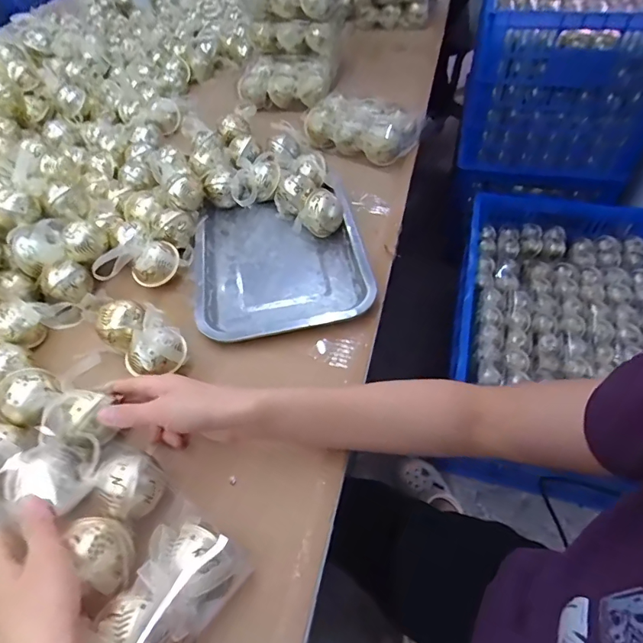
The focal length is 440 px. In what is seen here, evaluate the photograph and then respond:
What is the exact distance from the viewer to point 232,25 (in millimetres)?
994

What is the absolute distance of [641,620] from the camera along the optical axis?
0.775 ft

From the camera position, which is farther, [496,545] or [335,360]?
[496,545]

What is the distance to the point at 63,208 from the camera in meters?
0.569

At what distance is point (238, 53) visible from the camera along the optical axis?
0.950 meters

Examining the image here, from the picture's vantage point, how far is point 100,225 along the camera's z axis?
587mm

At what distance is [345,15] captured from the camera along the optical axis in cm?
112.5

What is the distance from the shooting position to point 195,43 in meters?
1.009

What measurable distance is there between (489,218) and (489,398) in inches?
45.26

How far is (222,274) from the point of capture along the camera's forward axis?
22.51 inches

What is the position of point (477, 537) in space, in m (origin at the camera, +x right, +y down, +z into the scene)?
(0.219, 0.303, 0.622)

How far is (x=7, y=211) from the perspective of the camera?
1.719ft

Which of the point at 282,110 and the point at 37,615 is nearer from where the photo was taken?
the point at 37,615

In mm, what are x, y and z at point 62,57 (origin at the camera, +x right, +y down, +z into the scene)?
(-505, -514, 865)

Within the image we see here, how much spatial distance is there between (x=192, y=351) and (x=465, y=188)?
4.079ft

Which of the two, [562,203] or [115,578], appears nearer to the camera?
[115,578]

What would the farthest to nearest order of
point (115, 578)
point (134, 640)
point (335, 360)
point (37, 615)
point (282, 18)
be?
point (282, 18), point (335, 360), point (115, 578), point (134, 640), point (37, 615)

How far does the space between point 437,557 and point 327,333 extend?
1.225 ft

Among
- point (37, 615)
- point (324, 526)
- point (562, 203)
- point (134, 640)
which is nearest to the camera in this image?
point (37, 615)

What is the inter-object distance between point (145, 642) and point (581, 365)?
97.2 cm

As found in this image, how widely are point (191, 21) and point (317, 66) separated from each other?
17.93 inches

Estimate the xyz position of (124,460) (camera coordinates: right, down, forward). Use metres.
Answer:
(-0.163, 0.115, 0.367)

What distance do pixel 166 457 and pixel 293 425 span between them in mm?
129
